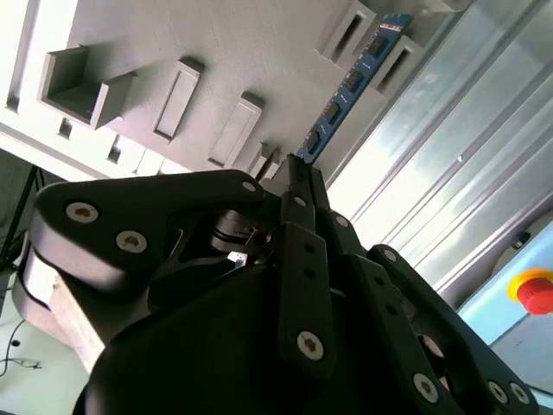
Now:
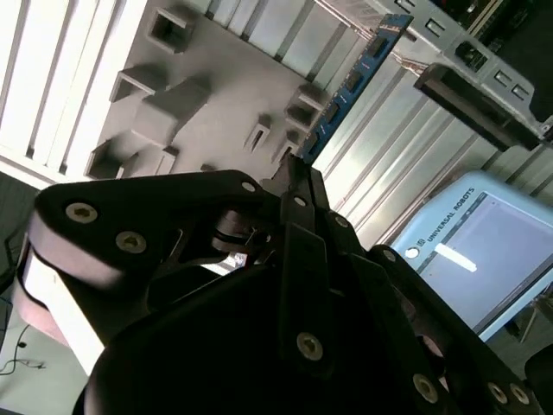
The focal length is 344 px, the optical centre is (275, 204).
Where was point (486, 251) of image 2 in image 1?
out of view
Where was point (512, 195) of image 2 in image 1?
out of view
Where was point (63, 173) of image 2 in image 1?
[14, 110]
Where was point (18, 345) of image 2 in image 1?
[11, 343]
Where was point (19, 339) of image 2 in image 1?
[12, 336]
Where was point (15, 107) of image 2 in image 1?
out of view
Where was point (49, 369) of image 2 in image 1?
[45, 369]
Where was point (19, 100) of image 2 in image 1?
out of view
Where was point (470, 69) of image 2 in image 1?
out of view
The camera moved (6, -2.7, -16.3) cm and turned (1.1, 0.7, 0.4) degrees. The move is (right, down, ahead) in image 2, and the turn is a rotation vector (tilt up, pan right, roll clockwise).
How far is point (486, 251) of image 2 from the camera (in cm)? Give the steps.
In image 1: out of view, so can't triangulate
Depth by eye ≈ 43.6 cm
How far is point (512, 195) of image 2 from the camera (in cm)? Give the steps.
In image 1: out of view, so can't triangulate
Depth by eye ≈ 38.9 cm
